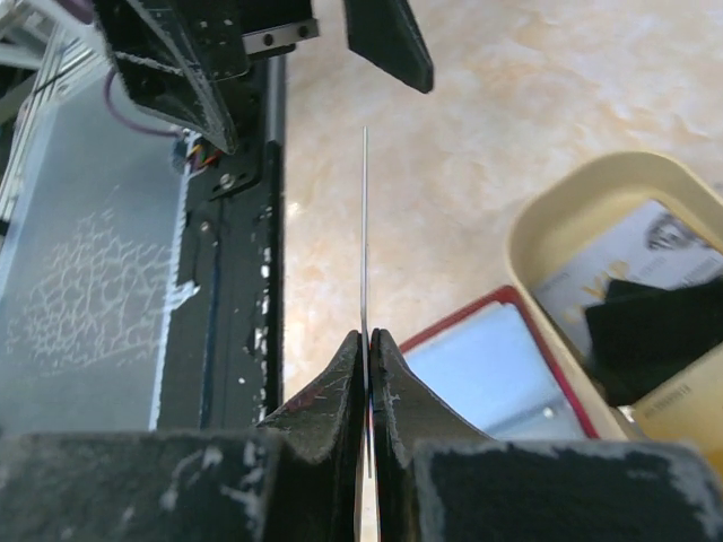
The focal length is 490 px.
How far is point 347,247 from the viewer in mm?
391

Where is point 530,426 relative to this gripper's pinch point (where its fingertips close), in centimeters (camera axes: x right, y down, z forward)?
(8.9, 6.3, 11.0)

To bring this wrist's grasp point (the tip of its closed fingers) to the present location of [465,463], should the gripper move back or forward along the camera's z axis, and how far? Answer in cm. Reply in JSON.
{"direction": "back", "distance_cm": 11.7}

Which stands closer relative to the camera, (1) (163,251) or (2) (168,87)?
(2) (168,87)

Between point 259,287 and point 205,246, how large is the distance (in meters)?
0.09

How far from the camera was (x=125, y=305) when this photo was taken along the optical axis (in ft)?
1.68

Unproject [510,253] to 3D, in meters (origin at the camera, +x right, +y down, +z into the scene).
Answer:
(0.083, -0.010, 0.270)

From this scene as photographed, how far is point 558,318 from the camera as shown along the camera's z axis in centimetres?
26.9

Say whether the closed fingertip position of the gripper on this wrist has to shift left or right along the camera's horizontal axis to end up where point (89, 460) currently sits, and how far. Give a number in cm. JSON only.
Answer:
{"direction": "left", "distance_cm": 2.1}

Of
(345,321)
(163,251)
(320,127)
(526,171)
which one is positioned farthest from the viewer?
(163,251)

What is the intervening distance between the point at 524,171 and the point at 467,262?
75 millimetres

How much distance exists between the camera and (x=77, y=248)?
0.61 metres

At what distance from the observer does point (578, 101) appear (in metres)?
0.33

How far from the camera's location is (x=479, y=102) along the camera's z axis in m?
0.37

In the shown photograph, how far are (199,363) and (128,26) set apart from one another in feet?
0.94

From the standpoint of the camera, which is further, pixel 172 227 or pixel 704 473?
pixel 172 227

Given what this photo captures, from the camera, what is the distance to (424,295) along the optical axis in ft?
1.11

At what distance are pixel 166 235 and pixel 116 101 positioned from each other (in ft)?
1.08

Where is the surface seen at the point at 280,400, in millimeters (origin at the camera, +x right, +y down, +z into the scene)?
(-61, 98, 373)

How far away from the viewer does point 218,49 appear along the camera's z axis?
0.24 metres

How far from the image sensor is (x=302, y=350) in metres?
0.38

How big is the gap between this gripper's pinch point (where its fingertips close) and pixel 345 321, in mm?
218

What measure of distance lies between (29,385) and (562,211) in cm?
58.2

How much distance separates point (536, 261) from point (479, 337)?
0.187 feet

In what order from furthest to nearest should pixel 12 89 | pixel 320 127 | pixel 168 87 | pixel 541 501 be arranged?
pixel 12 89 → pixel 320 127 → pixel 168 87 → pixel 541 501

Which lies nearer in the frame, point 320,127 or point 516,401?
point 516,401

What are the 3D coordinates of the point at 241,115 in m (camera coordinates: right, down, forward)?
(-0.124, -0.161, 0.512)
